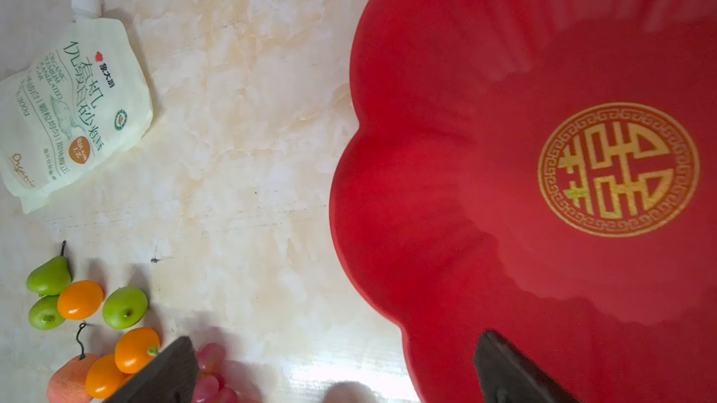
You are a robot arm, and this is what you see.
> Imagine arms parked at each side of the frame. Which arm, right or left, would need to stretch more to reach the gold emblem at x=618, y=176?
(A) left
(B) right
A
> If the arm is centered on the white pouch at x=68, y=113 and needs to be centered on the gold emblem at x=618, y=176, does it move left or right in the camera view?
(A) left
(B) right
B
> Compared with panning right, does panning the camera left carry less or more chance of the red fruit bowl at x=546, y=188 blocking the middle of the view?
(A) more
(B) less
B
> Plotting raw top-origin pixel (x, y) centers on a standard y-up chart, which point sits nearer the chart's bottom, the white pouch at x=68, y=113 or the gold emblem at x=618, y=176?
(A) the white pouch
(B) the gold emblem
A
